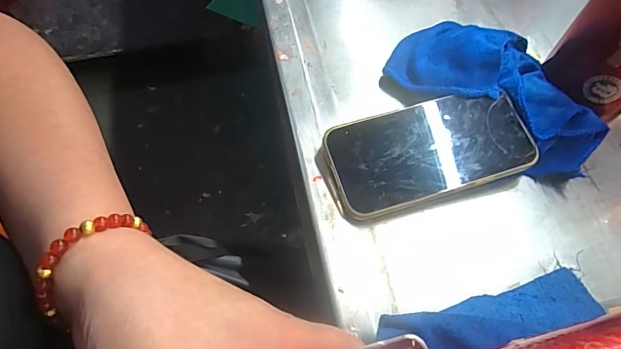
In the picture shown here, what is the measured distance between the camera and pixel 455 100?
337 mm

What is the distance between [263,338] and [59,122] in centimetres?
15.9

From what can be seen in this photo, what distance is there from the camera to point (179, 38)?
118.8cm

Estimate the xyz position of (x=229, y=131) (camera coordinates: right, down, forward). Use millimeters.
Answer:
(-231, -123, 1190)

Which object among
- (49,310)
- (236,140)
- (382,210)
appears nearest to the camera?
(49,310)

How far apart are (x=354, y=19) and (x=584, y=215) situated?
270 millimetres

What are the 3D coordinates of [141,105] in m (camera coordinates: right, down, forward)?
(-0.482, -0.197, 1.190)

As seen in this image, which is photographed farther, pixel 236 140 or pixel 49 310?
pixel 236 140

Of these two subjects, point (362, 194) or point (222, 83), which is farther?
point (222, 83)

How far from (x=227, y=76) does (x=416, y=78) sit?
938 mm

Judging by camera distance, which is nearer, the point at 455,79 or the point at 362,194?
the point at 362,194

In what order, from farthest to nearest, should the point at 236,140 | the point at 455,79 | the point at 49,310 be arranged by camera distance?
the point at 236,140
the point at 455,79
the point at 49,310

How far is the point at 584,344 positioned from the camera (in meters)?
0.184

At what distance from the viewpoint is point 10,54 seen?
0.802 feet

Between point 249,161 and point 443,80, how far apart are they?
859mm

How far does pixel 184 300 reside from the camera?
6.19 inches

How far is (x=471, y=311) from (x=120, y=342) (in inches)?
7.67

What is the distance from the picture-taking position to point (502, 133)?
328mm

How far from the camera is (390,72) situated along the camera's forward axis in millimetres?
370

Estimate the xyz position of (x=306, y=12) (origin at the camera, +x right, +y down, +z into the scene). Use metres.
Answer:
(-0.004, -0.164, 0.421)

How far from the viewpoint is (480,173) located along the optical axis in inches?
12.43

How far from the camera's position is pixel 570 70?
338 millimetres

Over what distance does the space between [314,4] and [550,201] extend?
28.8cm
